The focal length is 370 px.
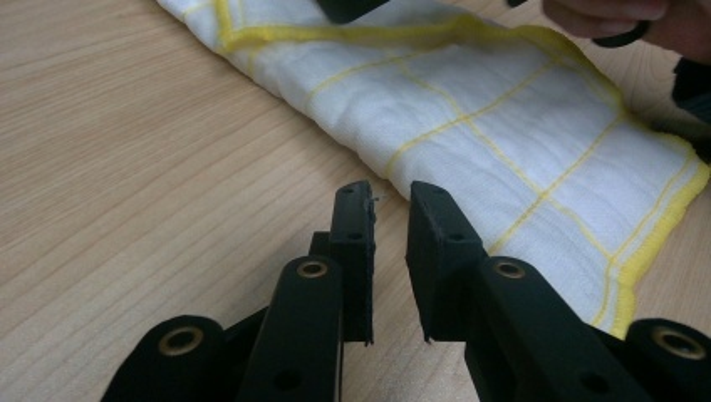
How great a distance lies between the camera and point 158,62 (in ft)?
0.562

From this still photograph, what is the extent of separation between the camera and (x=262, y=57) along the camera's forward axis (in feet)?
0.525

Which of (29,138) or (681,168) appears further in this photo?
(681,168)

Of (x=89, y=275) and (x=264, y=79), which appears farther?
(x=264, y=79)

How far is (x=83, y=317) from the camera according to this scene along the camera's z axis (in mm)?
110

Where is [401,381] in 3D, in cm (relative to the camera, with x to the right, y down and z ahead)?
(1.4, 5.6, 11.3)

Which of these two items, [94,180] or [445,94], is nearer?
[94,180]

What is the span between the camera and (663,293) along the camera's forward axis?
143 mm

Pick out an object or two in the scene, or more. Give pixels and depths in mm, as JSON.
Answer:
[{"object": "cloth", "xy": [503, 108], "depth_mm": 175}]

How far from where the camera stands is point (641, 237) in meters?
0.149

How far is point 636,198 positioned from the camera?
0.157 metres

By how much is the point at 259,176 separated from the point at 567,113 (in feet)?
0.508

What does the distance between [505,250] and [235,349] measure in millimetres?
97

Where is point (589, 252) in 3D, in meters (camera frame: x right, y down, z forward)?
(0.089, 0.019, 0.138)

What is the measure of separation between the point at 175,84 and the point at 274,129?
52 mm

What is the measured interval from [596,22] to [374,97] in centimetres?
10.3

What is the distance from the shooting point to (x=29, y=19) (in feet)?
0.572

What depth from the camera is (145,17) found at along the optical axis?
0.614 feet
